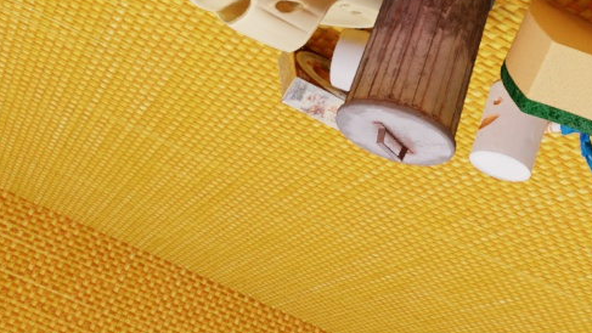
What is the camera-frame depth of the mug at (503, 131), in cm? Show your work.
Opposite edges: (502, 83), (473, 165)
Actual span parallel to the image plane ≈ 11.0 cm
Span in pixels = sqrt((502 - 473)^2 + (165 - 83)^2) = 87 px
Focal length ≈ 1120 px
Distance from the camera = focal length * actual span / span in pixels = 1120 * 11.0 / 87 = 141.6 cm
